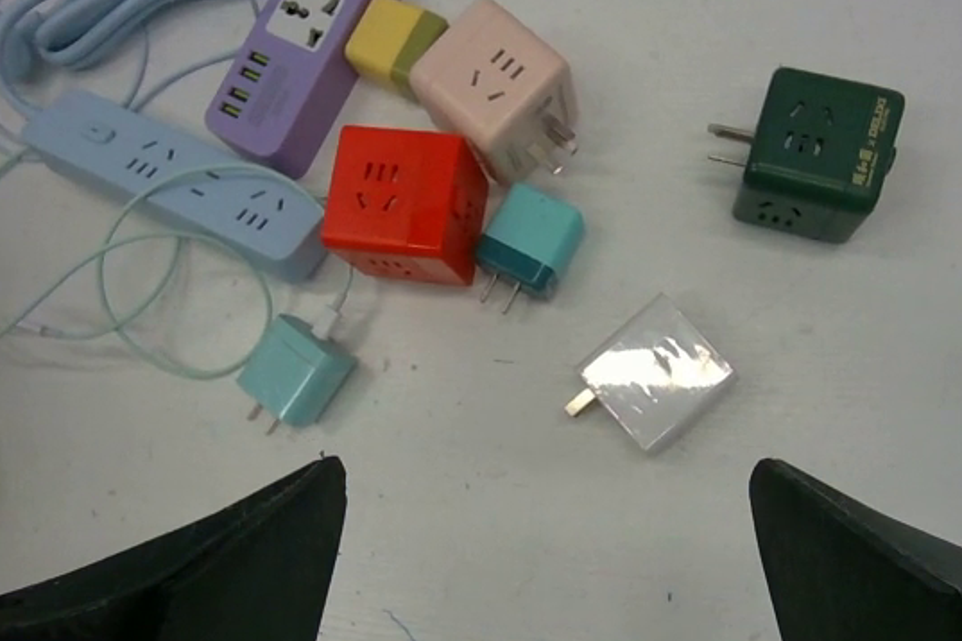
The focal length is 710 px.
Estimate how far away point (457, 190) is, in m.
0.320
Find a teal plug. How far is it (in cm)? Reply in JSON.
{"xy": [532, 237], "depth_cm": 34.0}
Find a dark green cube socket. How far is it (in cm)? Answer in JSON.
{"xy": [819, 162], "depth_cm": 29.4}
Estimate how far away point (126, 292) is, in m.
0.397
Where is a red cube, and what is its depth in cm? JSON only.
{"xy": [409, 188], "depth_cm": 31.6}
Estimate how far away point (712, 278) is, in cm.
35.3
